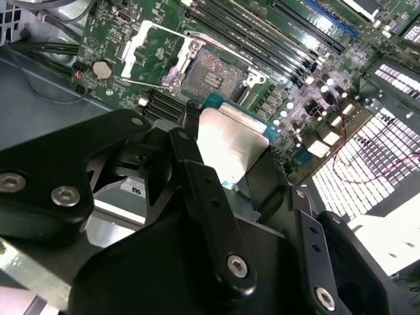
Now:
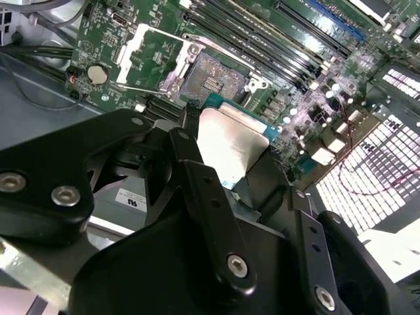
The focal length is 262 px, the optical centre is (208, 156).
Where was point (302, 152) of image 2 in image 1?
[298, 145]
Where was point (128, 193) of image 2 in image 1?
[132, 182]
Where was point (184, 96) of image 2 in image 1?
[185, 91]
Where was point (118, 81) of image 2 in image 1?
[122, 75]
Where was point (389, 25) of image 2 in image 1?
[379, 22]
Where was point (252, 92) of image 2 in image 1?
[251, 86]
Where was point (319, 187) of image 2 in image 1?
[315, 178]
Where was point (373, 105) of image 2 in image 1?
[366, 99]
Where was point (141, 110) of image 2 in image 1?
[144, 104]
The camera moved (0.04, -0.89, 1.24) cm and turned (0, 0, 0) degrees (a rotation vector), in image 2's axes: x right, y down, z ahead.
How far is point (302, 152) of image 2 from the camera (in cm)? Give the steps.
In image 1: (298, 145)
Lens distortion: small
Corrected for the turn = (298, 145) rotated by (0, 0, 0) degrees = (298, 145)
Parallax in y = 145 - 152 = -7 px, too small to triangulate
Depth by eye: about 31.8 cm
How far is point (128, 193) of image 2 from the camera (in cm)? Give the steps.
In image 1: (132, 182)
Lens distortion: small
Corrected for the turn = (132, 182) rotated by (0, 0, 0) degrees = (132, 182)
Parallax in y = 182 - 193 = -11 px
Pixels from centre = 182 - 156 = 26 px
Depth = (focal length * move down - pixels from centre * move ahead) / parallax = (262 * (-0.89) - 26 * 1.24) / (-11) = (-233.18 - 32.24) / (-11) = -265.42 / (-11) = 24.1 cm
